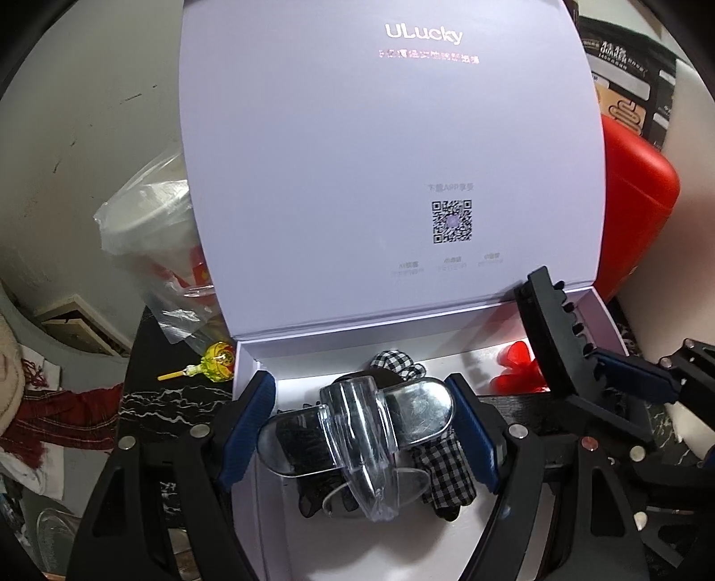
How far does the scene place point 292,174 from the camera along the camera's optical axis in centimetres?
9.9

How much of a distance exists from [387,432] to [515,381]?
10.8 cm

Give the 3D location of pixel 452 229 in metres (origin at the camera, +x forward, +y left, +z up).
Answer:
(0.112, -0.042, 0.032)

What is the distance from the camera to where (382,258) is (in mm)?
117

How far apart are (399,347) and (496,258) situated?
2.82 inches

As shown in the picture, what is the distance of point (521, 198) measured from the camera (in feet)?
0.348

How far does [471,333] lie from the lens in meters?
0.152

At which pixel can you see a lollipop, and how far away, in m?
(214, 359), 0.165 m

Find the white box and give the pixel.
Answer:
(328, 540)

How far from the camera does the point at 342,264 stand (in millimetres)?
117

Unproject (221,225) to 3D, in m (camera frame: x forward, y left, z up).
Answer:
(0.106, 0.059, 0.033)

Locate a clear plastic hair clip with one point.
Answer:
(358, 424)

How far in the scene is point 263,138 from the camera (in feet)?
0.300

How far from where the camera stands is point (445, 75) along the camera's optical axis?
0.082m

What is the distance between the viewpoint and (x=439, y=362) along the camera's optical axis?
171mm

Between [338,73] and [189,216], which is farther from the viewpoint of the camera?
[189,216]

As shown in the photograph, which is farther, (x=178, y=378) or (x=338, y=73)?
(x=178, y=378)

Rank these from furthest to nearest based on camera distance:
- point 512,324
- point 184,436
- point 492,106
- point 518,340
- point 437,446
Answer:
1. point 518,340
2. point 512,324
3. point 437,446
4. point 492,106
5. point 184,436

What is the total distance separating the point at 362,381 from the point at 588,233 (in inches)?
6.01

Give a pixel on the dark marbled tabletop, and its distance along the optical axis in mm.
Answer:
(156, 402), 171 mm

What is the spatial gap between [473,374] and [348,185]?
0.452ft
